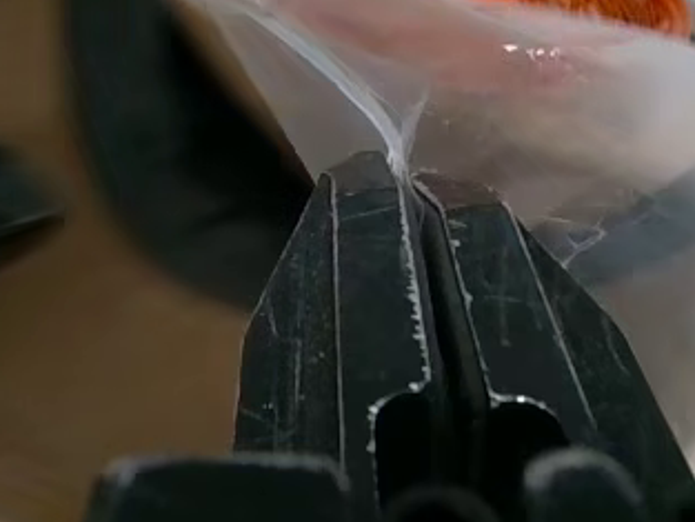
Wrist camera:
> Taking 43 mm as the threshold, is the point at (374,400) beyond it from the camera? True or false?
true
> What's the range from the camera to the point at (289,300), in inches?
The camera is 2.9 in from the point at (289,300).
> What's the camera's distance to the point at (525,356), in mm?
69 mm or so.
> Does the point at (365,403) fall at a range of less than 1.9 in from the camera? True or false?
false
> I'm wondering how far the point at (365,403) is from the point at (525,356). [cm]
Roughly 1.3 cm in a straight line.
